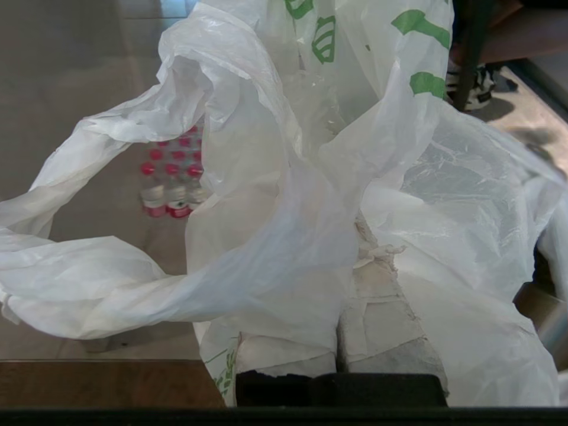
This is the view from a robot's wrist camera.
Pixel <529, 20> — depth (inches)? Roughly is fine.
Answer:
40in
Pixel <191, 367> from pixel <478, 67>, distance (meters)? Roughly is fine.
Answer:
1.17m
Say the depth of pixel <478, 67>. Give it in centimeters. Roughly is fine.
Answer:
118cm
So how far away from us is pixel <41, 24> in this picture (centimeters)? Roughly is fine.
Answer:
64cm
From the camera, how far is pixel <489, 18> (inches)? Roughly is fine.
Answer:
40in
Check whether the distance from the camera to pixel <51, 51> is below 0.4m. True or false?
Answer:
false
